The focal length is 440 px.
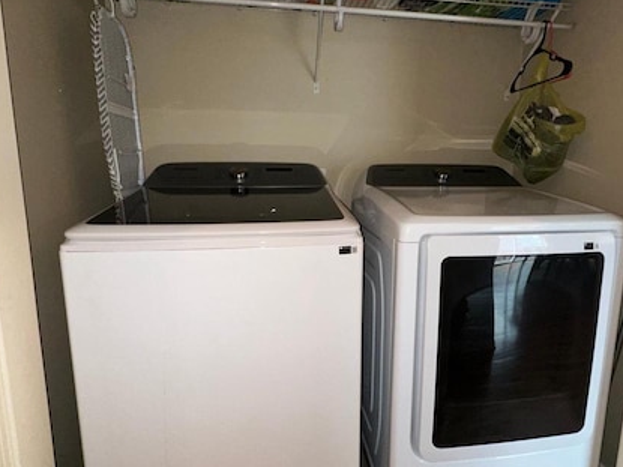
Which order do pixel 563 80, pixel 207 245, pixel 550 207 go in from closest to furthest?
pixel 207 245 < pixel 550 207 < pixel 563 80

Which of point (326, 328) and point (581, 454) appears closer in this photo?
point (326, 328)

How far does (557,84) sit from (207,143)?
57.5 inches

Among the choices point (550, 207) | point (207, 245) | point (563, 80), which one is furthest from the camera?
point (563, 80)

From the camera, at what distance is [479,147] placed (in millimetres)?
2018

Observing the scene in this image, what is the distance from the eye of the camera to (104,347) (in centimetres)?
111

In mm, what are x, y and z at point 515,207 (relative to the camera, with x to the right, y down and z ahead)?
(641, -81, 1342)

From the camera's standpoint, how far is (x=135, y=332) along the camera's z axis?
3.64 feet

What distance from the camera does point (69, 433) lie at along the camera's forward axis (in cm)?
148

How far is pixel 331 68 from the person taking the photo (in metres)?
1.84

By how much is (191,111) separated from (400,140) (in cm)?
90

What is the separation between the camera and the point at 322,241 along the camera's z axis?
1.12m

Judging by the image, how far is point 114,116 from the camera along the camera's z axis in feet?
4.97

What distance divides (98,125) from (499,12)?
158 centimetres

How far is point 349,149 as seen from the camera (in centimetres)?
193

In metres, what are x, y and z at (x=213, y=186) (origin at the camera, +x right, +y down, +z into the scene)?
(-0.34, -0.17, 1.59)

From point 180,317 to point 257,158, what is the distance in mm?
939

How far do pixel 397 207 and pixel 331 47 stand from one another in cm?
89

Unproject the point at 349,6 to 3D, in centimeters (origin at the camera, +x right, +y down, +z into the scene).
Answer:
(14, -83, 160)

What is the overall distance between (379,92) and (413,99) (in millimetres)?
162

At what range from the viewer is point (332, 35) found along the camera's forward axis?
1.81 meters

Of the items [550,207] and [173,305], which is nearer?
[173,305]

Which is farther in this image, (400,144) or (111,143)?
(400,144)
